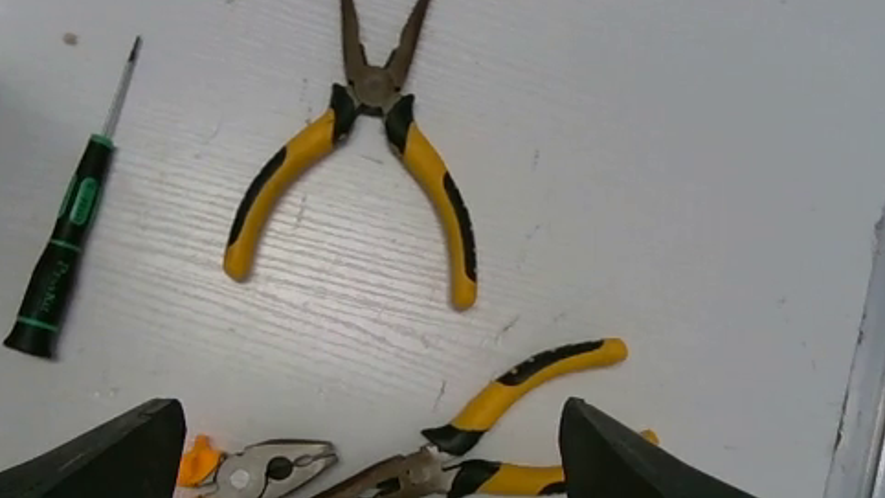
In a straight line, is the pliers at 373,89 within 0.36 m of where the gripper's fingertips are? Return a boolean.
true

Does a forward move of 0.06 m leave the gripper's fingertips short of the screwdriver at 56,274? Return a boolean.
true

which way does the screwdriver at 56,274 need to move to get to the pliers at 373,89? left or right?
right

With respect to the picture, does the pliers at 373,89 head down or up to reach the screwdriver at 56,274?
down

